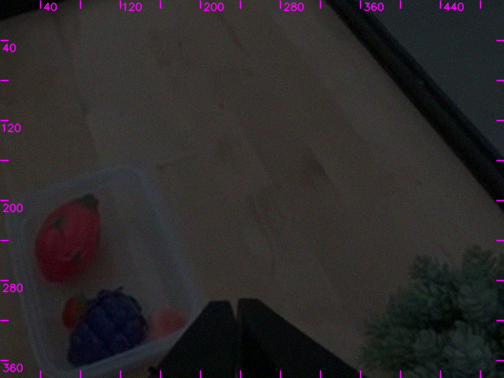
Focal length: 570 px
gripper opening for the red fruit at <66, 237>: 5.1 cm
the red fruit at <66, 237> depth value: 45.4 cm
